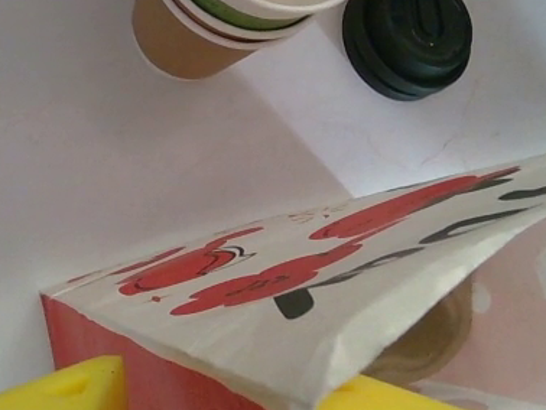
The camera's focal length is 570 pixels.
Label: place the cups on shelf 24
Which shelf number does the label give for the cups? Shelf 24
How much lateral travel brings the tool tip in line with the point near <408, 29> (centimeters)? 13.5 cm to the right
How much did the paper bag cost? The photo can't tell us what the bag cost.
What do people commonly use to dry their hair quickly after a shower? A hair dryer
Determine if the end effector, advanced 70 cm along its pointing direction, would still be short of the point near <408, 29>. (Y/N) N
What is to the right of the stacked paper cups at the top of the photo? A stack of black plastic cup lids is to the right of the paper cups.
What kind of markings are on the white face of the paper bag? It has red printed shapes along with black brushstroke-like marks.
